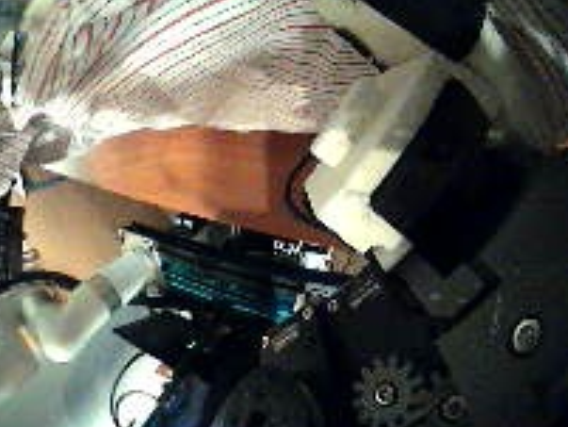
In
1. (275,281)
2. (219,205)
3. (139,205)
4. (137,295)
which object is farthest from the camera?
(139,205)

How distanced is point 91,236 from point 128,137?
2049 millimetres

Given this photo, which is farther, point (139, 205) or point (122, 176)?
point (139, 205)

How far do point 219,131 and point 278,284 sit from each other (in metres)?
0.30

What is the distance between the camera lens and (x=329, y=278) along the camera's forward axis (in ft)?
1.32

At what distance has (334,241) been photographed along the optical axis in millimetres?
287

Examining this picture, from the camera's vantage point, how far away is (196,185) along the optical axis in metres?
0.30

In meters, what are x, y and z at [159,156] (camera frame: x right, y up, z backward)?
(-0.193, 0.086, -0.288)

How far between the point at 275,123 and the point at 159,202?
0.24 metres

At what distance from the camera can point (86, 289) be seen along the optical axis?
0.31m

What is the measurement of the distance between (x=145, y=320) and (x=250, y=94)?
60.1 centimetres

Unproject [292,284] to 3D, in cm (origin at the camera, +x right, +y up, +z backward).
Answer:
(1.8, -13.3, -40.0)

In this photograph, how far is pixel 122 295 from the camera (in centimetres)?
36.4

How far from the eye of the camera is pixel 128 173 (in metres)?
0.32

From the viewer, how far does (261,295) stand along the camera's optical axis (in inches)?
16.95

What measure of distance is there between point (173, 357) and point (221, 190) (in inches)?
14.90

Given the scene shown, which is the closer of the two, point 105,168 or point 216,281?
point 105,168

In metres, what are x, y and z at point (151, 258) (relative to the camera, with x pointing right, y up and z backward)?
(-0.312, -0.118, -0.448)

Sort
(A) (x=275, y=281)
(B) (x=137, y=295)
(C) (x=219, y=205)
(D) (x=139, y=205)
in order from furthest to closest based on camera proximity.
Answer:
(D) (x=139, y=205) > (B) (x=137, y=295) > (A) (x=275, y=281) > (C) (x=219, y=205)

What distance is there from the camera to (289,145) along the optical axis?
25.0 cm

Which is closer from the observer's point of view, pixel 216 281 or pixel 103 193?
pixel 216 281

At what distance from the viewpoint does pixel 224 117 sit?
0.751 ft

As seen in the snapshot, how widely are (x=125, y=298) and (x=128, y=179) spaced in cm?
26.6
